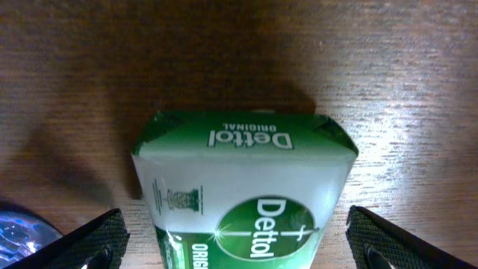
In the robot's wrist image, does the tool tip move up or down to aim at the green soap box @ x=243, y=187?
Answer: up
